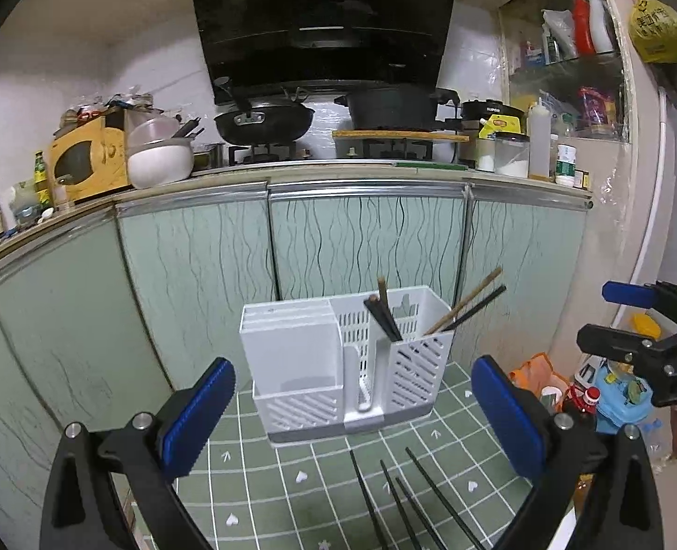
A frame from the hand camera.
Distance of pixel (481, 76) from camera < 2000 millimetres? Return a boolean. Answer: True
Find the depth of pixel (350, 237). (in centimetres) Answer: About 63.3 centimetres
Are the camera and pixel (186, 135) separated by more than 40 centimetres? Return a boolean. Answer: True
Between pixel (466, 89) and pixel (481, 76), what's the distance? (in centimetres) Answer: About 11.1 centimetres
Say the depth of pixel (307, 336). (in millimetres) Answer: About 294 millimetres
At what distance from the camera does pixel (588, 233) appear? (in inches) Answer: About 23.7 inches
